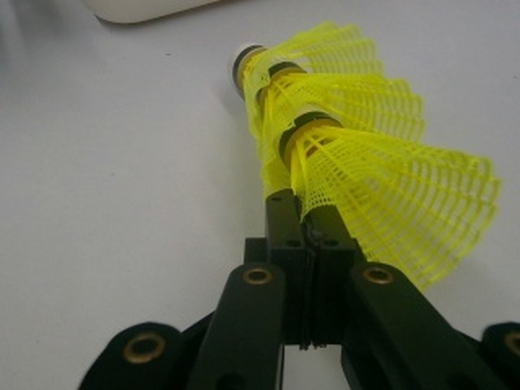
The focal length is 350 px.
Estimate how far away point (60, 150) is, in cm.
17.5
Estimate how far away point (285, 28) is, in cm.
24.0
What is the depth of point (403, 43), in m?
0.23
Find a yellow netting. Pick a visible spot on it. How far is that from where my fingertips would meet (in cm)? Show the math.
Where the fingertips would meet: at (293, 215), depth ≈ 11.2 cm
Yellow netting: at (411, 190), depth ≈ 14.2 cm
Forward = object depth - fingertip depth = 14.2 - 11.2 = 3.0 cm
Right of the fingertips ≈ 5.0 cm
Down from the fingertips ≈ -0.8 cm
Total distance = √(forward² + right² + down²) = √(3.0² + 5.0² + (-0.8)²) = 5.9 cm
